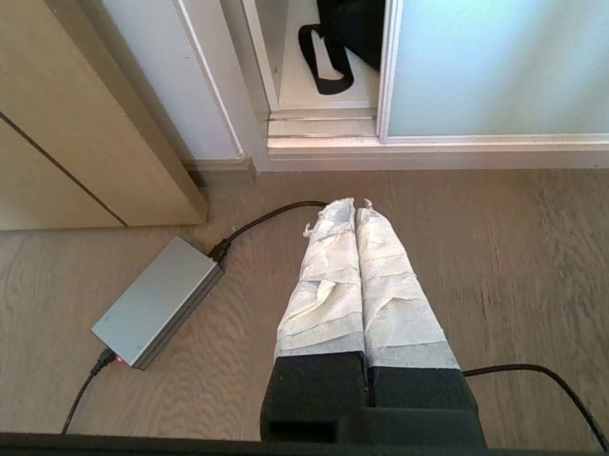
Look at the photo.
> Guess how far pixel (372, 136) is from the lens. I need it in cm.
The depth is 80.9cm.
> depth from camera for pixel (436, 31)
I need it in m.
Somewhere near 0.566m.
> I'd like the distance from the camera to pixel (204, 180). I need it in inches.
Around 33.8in.
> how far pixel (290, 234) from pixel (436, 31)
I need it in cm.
Around 43.0cm.
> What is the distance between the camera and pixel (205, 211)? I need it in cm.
81.3cm or so.
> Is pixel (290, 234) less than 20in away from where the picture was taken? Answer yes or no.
no
